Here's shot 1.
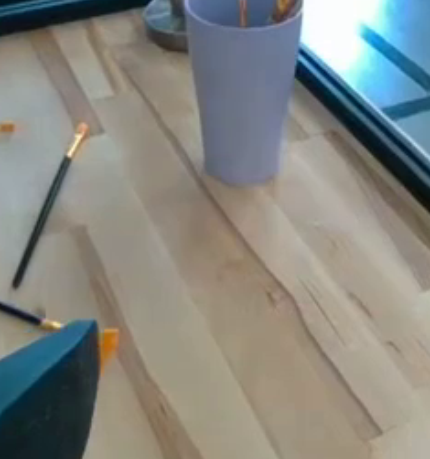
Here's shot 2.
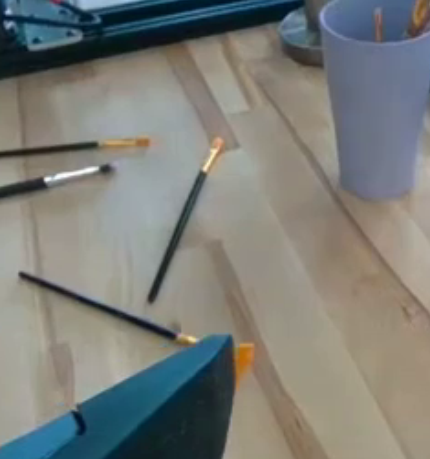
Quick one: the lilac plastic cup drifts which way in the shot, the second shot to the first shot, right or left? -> left
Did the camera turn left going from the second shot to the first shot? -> no
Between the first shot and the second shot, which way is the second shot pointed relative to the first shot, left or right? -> left
